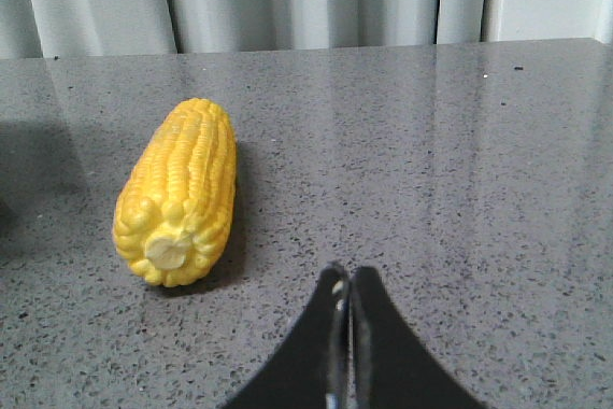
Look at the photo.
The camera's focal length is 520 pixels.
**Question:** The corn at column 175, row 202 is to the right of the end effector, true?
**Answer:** no

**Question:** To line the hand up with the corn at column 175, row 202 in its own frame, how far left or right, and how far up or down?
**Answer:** left by 7.1 cm, down by 2.2 cm

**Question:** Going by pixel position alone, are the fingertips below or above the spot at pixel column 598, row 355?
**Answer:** above

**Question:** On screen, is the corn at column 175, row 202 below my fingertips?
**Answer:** no

